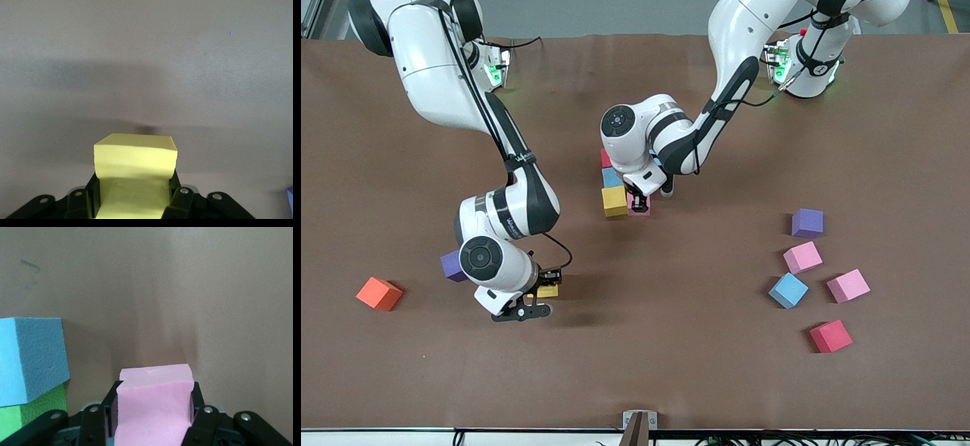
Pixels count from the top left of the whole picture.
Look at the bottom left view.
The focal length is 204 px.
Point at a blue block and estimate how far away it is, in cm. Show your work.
Pixel: (31, 357)
Edge pixels: (35, 317), (35, 399)
Size in pixels = 399 - 317 = 82 px
Actual size: about 6.0 cm
Depth = focal length * actual size / size in pixels = 204 * 6.0 / 82 = 14.9 cm
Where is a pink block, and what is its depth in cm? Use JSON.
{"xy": [153, 376], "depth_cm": 15.4}
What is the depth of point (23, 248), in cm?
19.2
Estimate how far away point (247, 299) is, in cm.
19.4
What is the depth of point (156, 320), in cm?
19.3
